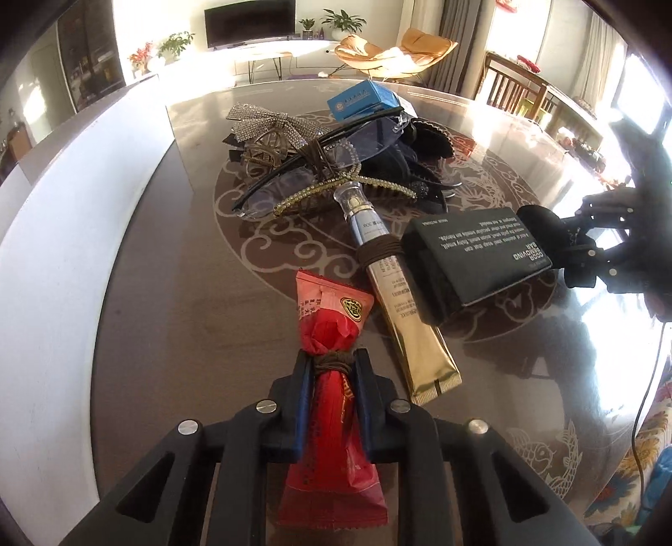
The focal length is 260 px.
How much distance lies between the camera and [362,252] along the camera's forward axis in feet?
0.543

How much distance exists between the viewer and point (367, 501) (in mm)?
67

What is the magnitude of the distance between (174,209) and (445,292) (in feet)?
0.796

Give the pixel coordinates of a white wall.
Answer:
(63, 210)

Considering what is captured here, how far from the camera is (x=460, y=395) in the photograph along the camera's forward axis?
5.66 inches

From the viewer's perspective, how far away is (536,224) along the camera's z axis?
186 millimetres

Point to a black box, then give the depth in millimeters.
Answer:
[471,252], 152 millimeters

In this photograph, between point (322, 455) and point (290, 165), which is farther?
point (290, 165)

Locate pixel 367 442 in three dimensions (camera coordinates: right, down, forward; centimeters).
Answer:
(1.1, 4.4, 6.6)

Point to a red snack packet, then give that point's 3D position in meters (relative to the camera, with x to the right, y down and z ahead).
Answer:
(332, 395), at (0.001, 0.041, 0.097)

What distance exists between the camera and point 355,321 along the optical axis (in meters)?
0.129

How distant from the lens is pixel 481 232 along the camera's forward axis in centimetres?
16.3

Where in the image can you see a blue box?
[363,99]

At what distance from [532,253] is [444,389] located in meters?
0.130

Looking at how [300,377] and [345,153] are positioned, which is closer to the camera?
[300,377]

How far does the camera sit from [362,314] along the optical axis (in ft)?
0.443

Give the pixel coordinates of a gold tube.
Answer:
(403,311)

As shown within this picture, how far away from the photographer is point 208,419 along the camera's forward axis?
0.129 meters

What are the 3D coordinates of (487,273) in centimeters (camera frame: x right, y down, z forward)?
(10.2, -1.2, 14.5)

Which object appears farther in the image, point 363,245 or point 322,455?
point 363,245

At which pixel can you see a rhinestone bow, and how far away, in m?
[269, 122], 0.178 m

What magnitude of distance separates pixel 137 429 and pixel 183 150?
32.3 centimetres

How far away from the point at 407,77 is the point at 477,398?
7.419 ft
